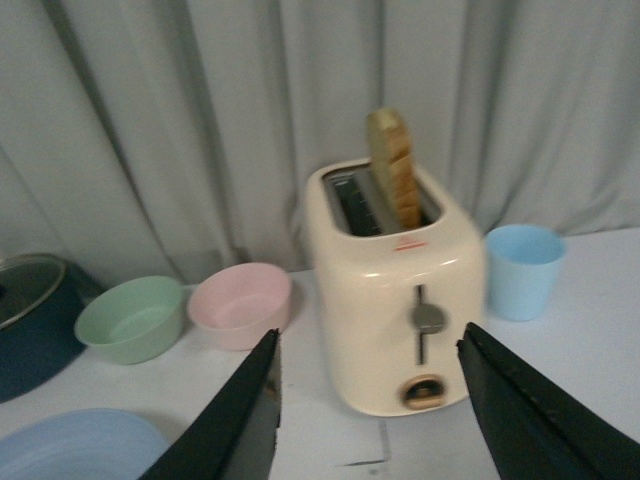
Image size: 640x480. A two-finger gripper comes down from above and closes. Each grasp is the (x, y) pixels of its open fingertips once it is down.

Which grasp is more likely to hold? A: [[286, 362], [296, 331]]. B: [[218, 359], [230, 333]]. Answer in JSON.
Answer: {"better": "B", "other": "misses"}

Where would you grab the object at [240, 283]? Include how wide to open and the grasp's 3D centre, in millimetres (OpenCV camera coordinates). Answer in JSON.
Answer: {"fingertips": [[248, 361], [259, 330]], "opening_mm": 43, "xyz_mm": [-71, 108, 426]}

